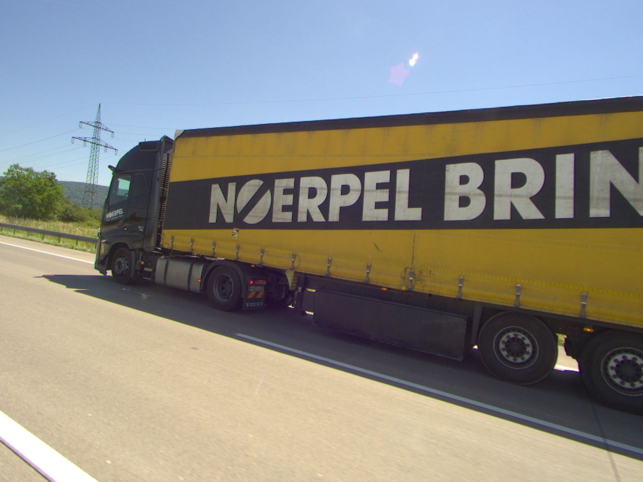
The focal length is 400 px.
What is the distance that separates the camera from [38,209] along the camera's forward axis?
5589 cm

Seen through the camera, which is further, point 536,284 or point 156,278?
point 156,278

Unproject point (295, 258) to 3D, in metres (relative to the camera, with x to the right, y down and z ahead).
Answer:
(-0.51, 0.33, 7.71)

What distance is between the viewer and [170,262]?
31.9ft

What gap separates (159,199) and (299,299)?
448 cm

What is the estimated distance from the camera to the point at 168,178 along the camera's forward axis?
9882mm

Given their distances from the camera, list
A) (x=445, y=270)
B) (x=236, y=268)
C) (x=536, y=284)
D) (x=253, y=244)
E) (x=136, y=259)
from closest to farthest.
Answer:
(x=536, y=284)
(x=445, y=270)
(x=253, y=244)
(x=236, y=268)
(x=136, y=259)

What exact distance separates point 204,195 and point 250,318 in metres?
2.96

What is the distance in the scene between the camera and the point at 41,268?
11.9 meters

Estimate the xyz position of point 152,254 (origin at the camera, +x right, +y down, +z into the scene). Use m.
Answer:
(-4.35, 0.35, 10.13)

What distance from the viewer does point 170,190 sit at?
387 inches

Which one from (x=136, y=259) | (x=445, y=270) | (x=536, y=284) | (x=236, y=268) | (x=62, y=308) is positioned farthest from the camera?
(x=136, y=259)

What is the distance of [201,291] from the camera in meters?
8.98

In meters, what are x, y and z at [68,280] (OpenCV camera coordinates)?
(-6.53, 1.00, 10.10)

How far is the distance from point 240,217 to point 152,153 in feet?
11.8

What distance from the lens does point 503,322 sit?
6.28m

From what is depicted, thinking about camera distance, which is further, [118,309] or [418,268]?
[118,309]

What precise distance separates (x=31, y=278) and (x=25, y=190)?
5630cm

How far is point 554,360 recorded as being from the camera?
5.56m

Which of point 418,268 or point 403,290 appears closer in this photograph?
point 418,268

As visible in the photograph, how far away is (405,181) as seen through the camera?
678 centimetres

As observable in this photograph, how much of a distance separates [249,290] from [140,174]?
475 centimetres

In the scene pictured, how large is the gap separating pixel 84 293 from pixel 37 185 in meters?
57.4
